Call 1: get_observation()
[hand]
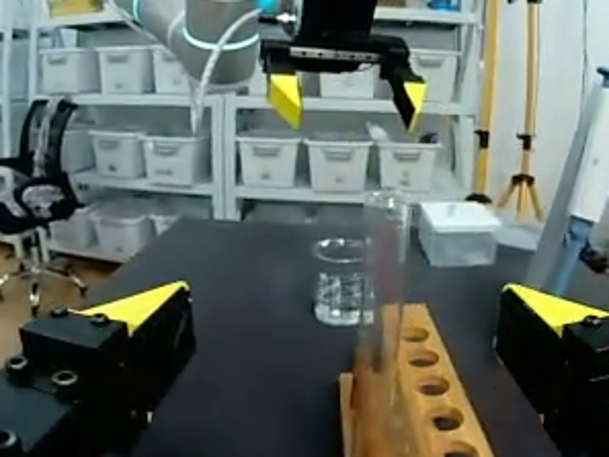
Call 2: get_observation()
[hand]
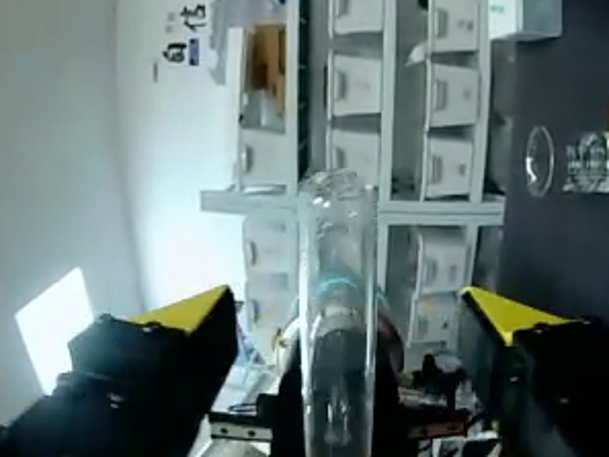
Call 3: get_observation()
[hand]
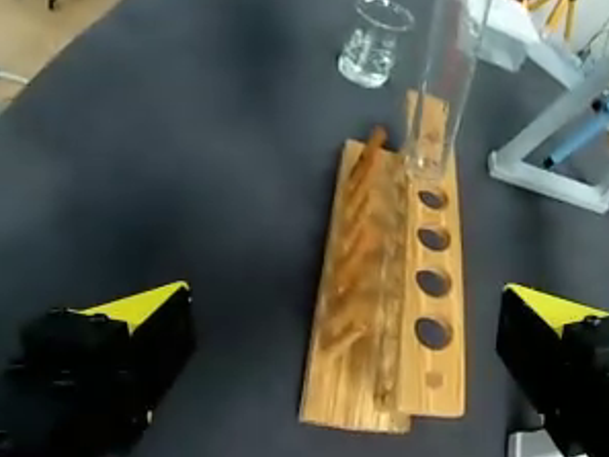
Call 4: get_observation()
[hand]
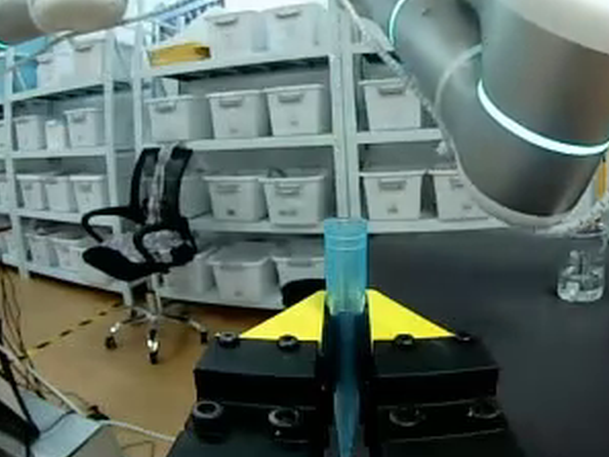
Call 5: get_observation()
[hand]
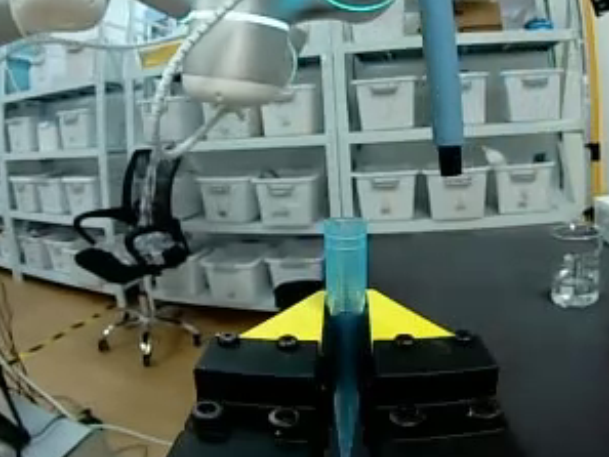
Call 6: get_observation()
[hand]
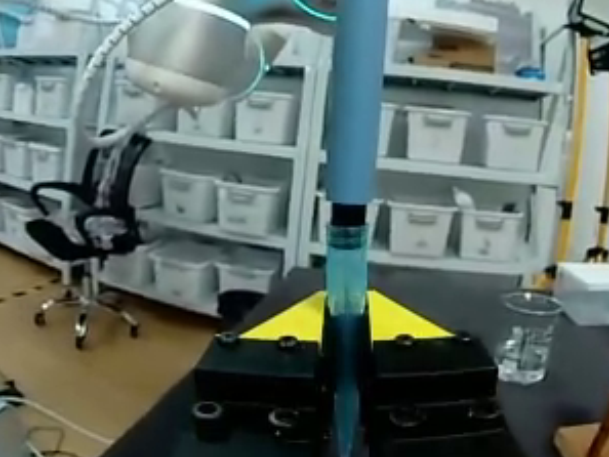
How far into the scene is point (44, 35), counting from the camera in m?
2.21
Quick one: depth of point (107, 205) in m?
1.89
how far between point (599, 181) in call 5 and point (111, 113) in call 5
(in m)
2.67
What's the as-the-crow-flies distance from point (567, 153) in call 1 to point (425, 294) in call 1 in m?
2.29
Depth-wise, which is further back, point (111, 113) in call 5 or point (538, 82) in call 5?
point (111, 113) in call 5
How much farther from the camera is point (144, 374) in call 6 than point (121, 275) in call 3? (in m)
1.35
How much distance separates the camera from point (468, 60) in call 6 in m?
1.86
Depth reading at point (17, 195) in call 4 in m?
2.82
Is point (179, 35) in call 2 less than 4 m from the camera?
Yes
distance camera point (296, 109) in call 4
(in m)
1.99
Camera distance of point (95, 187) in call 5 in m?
2.42
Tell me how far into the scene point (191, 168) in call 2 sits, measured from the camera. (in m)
2.59
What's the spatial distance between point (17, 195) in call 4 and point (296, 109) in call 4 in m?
2.38
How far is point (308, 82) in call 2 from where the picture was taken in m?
2.21
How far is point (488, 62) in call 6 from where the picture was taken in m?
1.84
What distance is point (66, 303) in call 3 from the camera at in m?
0.26
